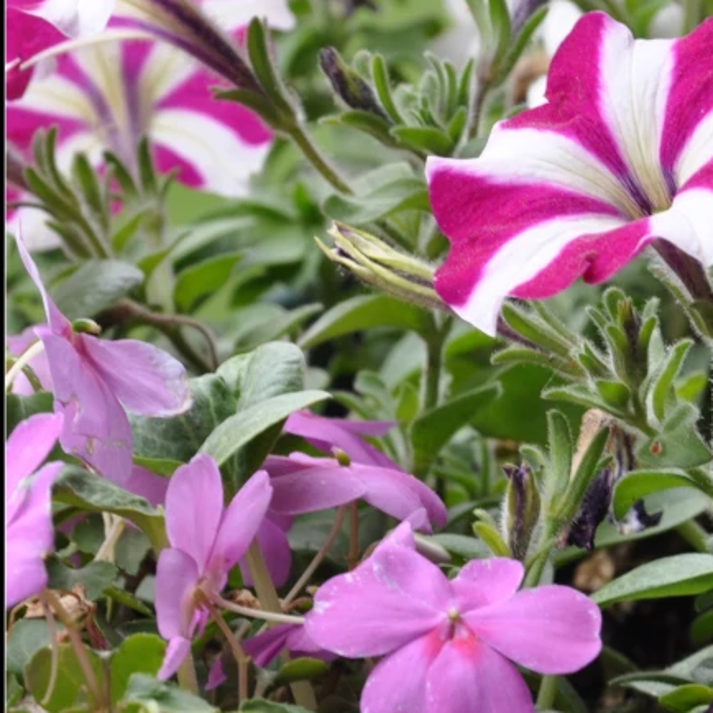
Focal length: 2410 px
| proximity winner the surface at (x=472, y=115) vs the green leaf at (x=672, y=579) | The green leaf at (x=672, y=579) |
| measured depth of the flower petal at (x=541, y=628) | 33.5cm |
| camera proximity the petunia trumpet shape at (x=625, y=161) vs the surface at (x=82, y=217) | The petunia trumpet shape at (x=625, y=161) |
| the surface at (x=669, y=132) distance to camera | 34.7cm |
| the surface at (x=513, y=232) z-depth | 33.8cm |
